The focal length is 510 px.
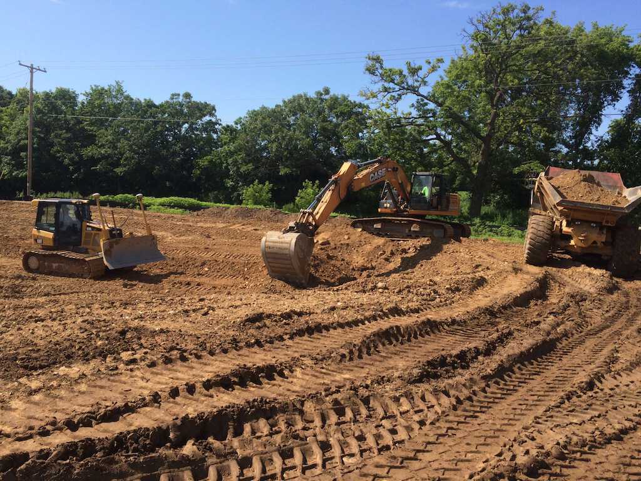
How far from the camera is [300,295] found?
29.8 feet

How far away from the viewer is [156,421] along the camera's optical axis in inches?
155

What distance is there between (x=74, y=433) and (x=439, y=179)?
14.2 metres

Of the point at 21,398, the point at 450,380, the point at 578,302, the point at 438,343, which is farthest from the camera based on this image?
the point at 578,302

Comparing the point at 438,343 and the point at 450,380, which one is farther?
the point at 438,343

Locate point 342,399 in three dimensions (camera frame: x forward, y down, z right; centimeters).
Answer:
(462, 144, 20)

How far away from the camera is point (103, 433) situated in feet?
12.3

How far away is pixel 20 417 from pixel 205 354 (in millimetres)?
1915

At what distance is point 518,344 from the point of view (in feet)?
21.4

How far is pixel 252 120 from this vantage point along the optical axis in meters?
36.2

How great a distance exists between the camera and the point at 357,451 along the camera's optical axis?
385 centimetres

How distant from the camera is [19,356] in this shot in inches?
207

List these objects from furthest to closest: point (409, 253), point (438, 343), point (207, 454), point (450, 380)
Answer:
point (409, 253)
point (438, 343)
point (450, 380)
point (207, 454)

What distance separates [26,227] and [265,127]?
759 inches

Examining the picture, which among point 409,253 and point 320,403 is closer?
point 320,403

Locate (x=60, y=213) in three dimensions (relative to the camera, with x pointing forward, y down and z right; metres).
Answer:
(11.38, -0.59, -5.80)

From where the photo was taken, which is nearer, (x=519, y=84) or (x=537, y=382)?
(x=537, y=382)

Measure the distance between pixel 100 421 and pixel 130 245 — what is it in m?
7.78

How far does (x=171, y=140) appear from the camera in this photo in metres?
39.1

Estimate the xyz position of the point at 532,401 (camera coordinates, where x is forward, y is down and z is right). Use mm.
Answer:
(4969, 1563, 2062)

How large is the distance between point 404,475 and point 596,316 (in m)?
6.46

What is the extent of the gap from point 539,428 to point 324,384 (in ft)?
6.35

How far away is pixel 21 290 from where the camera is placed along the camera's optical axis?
9.14 metres
